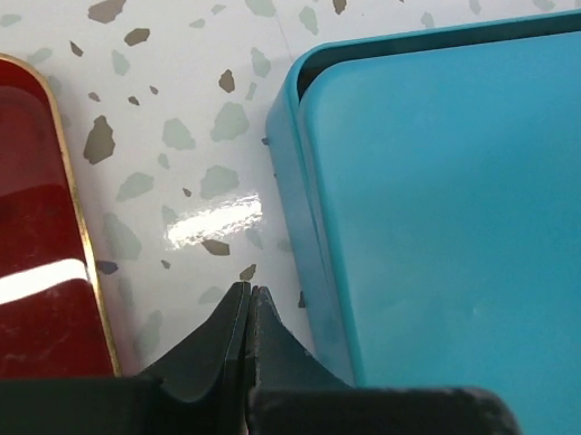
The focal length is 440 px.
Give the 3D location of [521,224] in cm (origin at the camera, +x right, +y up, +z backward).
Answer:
(9.5, -0.3, -18.2)

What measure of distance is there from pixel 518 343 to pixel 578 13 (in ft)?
0.50

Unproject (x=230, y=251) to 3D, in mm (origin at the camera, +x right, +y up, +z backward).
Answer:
(-32, -17, -225)

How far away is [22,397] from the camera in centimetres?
3.2

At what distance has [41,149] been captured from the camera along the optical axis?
0.686ft

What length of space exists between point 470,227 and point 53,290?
0.625 feet

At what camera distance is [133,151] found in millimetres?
220

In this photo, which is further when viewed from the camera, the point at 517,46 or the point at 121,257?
the point at 121,257

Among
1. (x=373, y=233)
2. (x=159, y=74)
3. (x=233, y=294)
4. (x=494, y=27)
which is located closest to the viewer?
(x=233, y=294)

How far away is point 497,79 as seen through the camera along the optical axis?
7.28 inches

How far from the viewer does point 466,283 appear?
176 millimetres

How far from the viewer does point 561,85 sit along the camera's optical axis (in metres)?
0.19

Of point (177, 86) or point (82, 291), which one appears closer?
point (82, 291)

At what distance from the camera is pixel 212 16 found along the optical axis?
236 mm

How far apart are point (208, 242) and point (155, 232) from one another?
0.090ft

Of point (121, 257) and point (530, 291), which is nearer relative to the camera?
point (530, 291)

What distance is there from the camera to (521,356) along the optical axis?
0.590ft

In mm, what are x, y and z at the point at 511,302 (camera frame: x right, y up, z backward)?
(90, -35, -180)

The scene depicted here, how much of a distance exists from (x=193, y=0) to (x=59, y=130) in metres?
0.10

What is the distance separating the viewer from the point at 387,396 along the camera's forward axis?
0.03 m

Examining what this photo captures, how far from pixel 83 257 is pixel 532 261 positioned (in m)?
0.20

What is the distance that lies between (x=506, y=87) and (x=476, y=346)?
0.11m

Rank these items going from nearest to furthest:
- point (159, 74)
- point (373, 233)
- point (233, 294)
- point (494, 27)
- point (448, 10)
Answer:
point (233, 294), point (373, 233), point (494, 27), point (159, 74), point (448, 10)
